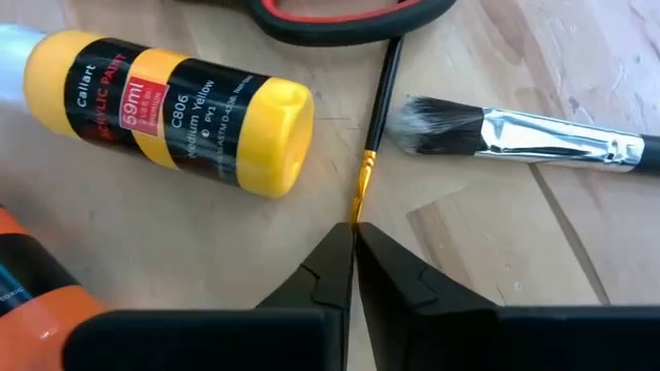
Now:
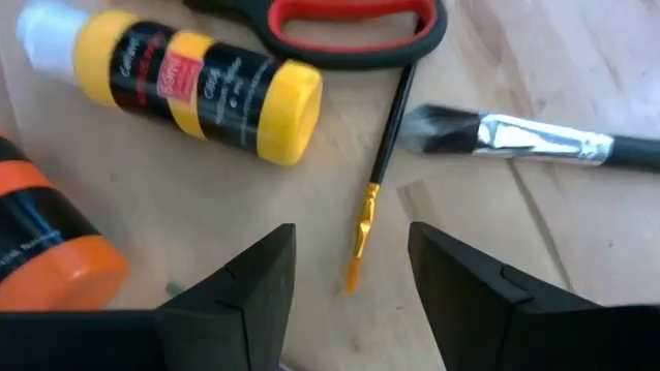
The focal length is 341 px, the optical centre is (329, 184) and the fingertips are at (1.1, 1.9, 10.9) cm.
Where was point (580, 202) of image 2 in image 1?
[626, 218]
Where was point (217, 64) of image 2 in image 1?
[185, 87]
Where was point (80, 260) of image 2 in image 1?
[51, 318]
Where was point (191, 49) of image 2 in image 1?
[154, 71]
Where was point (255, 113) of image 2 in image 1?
[231, 142]
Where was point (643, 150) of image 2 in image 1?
out of view
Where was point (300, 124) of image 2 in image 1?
[287, 151]
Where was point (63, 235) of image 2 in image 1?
[32, 290]
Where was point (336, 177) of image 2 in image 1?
[335, 204]
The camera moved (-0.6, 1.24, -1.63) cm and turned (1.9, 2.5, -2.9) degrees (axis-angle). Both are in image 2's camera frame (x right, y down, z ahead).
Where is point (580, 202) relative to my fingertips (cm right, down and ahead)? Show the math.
Match in image 1: (626, 218)
Lens distortion: small
With the camera's turn undone = (626, 218) rotated by (-1.9, -2.5, 2.9) degrees = (600, 242)
Shift in y = 242 - 202 = 40 px
Pixels from centre = 242 - 184 = 58 px
Depth = (focal length * move down - pixels from centre * move ahead) / shift = (341 * 1.24 - 58 * (-1.63)) / 40 = (422.84 - (-94.54)) / 40 = 517.38 / 40 = 12.9 cm
Right of the camera: about 9.7 cm
Down from the camera: about 0.7 cm
From the fingertips = (right, down, depth) - fingertips = (9.7, 0.7, 12.9) - (1.1, 1.9, 10.9) = (8.6, -1.2, 2.0) cm
Between the fingers? no
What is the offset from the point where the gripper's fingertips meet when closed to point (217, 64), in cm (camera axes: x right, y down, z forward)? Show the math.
Match in image 1: (185, 87)
Lens distortion: small
With the camera's turn undone = (185, 87) rotated by (-1.9, -2.5, 2.9) degrees = (173, 90)
Shift in x = 173 - 217 = -44 px
Pixels from centre = 173 - 329 = -156 px
Depth = (focal length * move right - pixels from centre * move ahead) / shift = (341 * (-0.6) - (-156) * (-1.63)) / (-44) = (-204.6 - 254.28) / (-44) = -458.88 / (-44) = 10.4 cm
Right of the camera = (x - centre x) * depth / focal length = (217 - 329) * 10.4 / 341 = -3.4 cm
Down from the camera = (y - centre y) * depth / focal length = (64 - 184) * 10.4 / 341 = -3.7 cm
From the fingertips = (right, down, depth) - fingertips = (-3.4, -3.7, 10.4) - (1.1, 1.9, 10.9) = (-4.5, -5.6, -0.5) cm
Between the fingers? no
